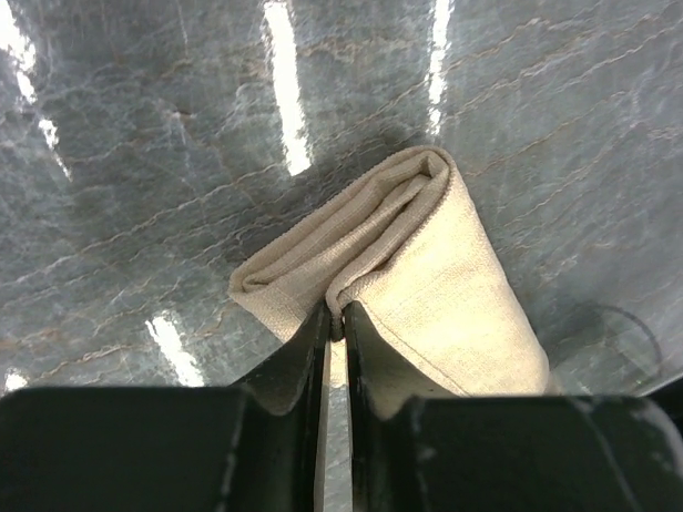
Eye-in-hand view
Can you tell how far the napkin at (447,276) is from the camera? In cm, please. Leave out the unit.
17.2
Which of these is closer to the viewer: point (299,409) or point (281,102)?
point (299,409)
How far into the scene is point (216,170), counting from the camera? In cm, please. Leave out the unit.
12.9
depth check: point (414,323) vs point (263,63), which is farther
point (414,323)
